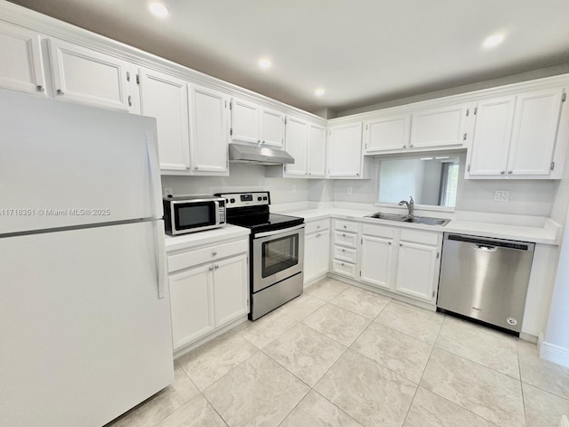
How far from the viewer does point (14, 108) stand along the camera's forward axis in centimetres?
93

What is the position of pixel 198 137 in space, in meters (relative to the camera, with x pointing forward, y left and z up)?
(2.13, 0.79, 0.70)

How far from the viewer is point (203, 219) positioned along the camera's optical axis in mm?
2068

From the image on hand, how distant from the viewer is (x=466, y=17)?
161cm

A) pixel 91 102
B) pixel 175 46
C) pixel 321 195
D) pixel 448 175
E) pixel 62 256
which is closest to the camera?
pixel 62 256

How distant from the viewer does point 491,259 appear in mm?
2183

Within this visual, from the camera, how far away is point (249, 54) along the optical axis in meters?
2.13

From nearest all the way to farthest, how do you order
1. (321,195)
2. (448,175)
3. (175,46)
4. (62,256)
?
(62,256) < (175,46) < (448,175) < (321,195)

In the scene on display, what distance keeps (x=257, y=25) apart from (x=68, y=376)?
2.44 metres

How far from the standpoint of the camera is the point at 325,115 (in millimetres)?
3718

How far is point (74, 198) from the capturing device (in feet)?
3.55

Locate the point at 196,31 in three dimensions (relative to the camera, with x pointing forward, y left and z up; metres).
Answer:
(1.79, 0.68, 1.41)

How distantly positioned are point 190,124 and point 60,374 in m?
1.84

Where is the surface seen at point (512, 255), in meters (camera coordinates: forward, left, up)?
(2.08, -2.02, -0.37)

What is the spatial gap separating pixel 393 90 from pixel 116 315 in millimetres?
3537

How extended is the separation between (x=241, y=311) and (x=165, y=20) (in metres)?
2.44

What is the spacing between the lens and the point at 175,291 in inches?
67.9

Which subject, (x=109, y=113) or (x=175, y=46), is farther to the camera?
(x=175, y=46)

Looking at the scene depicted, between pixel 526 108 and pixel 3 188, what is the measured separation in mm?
3709

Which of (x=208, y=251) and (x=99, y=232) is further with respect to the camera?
(x=208, y=251)

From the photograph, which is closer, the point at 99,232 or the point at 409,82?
the point at 99,232

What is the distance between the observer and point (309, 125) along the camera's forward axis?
130 inches

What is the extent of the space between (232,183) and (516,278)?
2.92 meters
